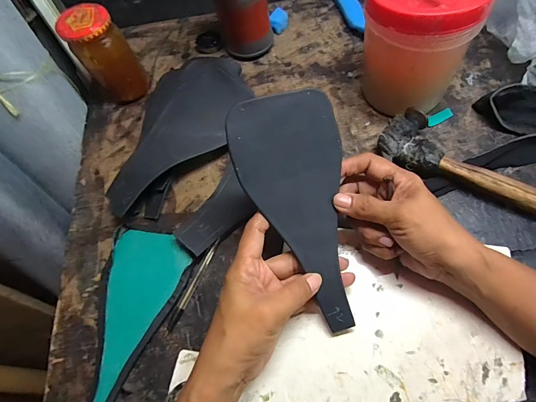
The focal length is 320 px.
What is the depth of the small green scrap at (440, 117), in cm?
41.8
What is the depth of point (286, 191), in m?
0.270
